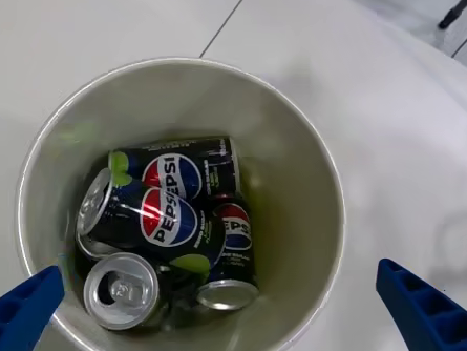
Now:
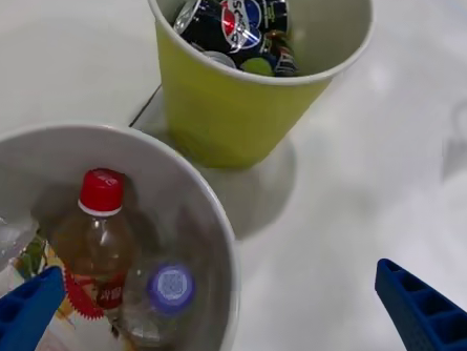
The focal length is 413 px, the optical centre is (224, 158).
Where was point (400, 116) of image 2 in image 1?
[378, 240]
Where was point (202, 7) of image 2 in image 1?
[114, 198]
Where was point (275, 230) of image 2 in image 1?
out of view
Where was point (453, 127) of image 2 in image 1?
[438, 253]
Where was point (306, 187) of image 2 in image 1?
hidden
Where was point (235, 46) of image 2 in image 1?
[161, 245]
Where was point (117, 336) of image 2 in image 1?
out of view
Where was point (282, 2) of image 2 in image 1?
[229, 162]
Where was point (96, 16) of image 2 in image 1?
[13, 114]
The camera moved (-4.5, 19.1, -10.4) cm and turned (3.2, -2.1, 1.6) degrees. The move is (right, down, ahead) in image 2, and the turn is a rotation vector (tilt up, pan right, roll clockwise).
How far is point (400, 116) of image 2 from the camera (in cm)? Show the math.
Same point in image 1: (378, 240)
Lens distortion: small
With the camera's turn undone = (378, 240) rotated by (-3.2, 2.1, -1.6) degrees = (400, 261)
Parallax in y = 261 − 116 = 145 px
Pixels from centre = 261 − 158 = 103 px
Depth = (focal length × move down − pixels from centre × move ahead) ÷ parallax = (413 × 19.1 − 103 × (-10.4)) ÷ 145 = (7888.3 − (-1071.2)) ÷ 145 = 8959.5 ÷ 145 = 61.8 cm
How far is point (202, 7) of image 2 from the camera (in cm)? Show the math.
Same point in image 1: (114, 198)
Lens distortion: small
With the camera's turn undone = (114, 198) rotated by (-3.2, 2.1, -1.6) degrees = (131, 224)
Parallax in y = 224 − 7 = 217 px
Pixels from centre = 224 − 158 = 66 px
Depth = (focal length × move down − pixels from centre × move ahead) ÷ parallax = (413 × 19.1 − 66 × (-10.4)) ÷ 217 = (7888.3 − (-686.4)) ÷ 217 = 8574.7 ÷ 217 = 39.5 cm
